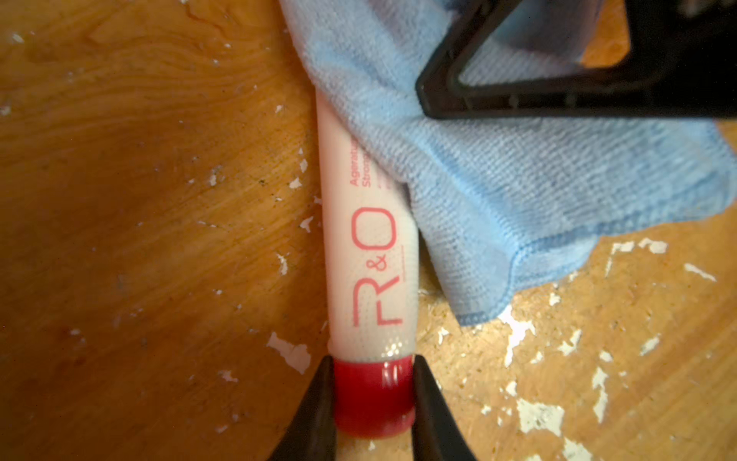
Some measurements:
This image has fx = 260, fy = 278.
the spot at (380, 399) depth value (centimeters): 7.8
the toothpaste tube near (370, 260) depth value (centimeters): 8.2
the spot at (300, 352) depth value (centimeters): 10.2
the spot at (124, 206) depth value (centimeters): 9.9
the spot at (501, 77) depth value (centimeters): 8.2
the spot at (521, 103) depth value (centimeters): 7.7
